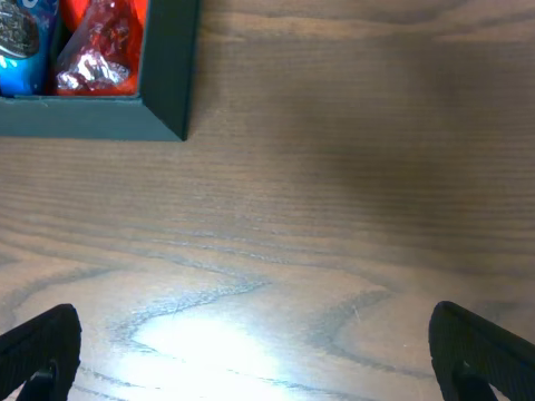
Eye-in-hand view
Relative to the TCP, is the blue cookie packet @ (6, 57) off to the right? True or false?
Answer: false
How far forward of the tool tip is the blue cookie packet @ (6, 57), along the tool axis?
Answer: 160mm or so.
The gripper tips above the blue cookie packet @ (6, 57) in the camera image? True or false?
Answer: False.
